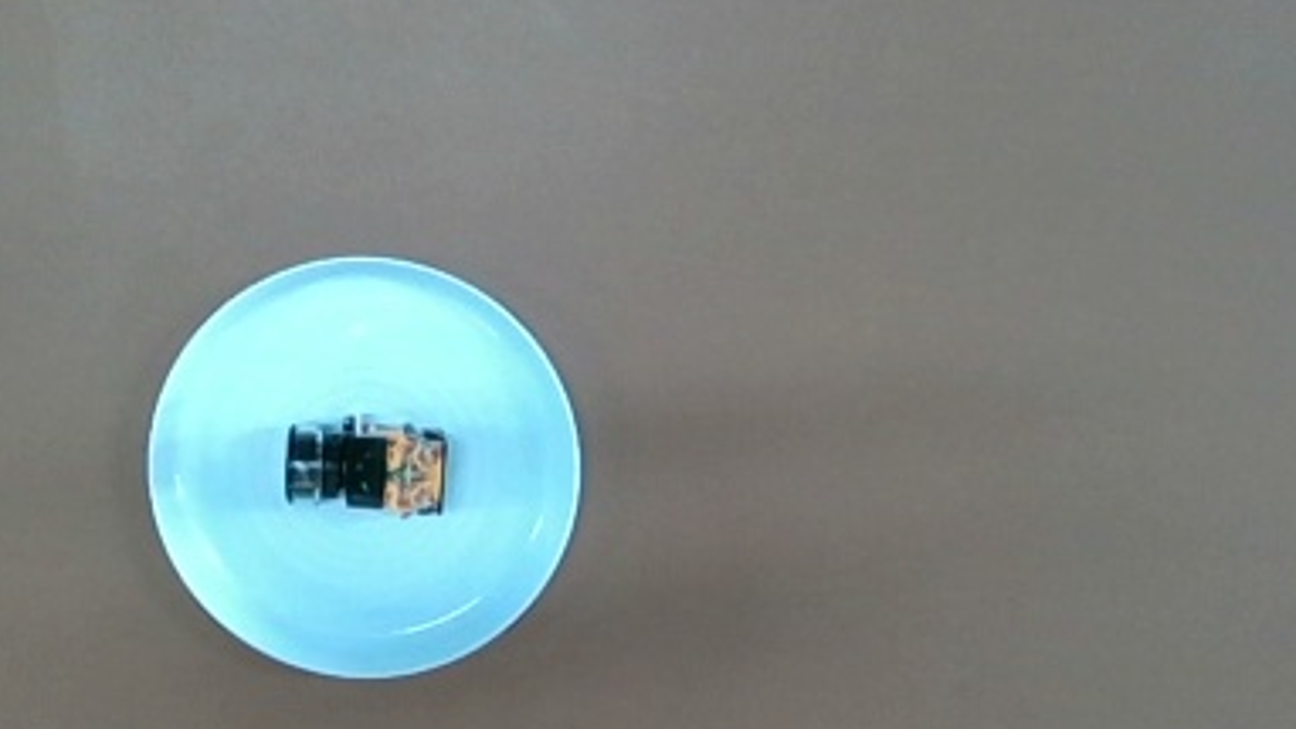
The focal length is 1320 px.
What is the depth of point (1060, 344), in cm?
58.0
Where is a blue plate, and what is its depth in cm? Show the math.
Pixel: (334, 588)
Edge pixels: (150, 467), (578, 467)
Size in pixels = 578 - 150 = 428 px
Actual size ~ 18.4 cm
Distance from the camera = focal length * actual size / size in pixels = 1320 * 18.4 / 428 = 56.7 cm
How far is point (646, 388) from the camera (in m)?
0.579
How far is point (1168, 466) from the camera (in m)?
0.594
